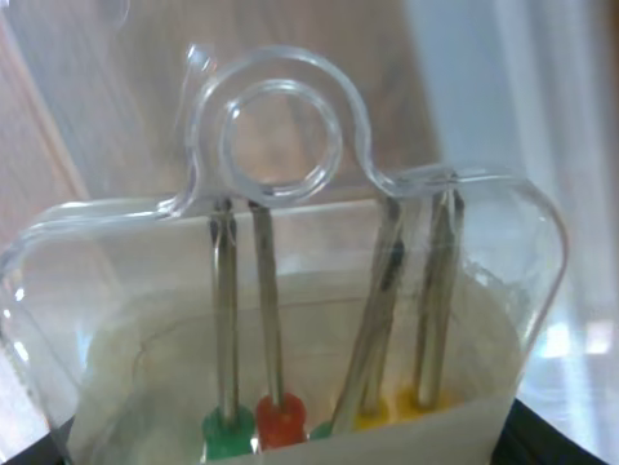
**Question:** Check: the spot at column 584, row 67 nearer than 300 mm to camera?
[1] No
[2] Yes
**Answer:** 2

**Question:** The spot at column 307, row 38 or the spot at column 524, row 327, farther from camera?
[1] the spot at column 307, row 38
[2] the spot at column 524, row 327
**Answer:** 2

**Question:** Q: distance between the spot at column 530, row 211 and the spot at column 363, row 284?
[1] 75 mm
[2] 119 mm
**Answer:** 1

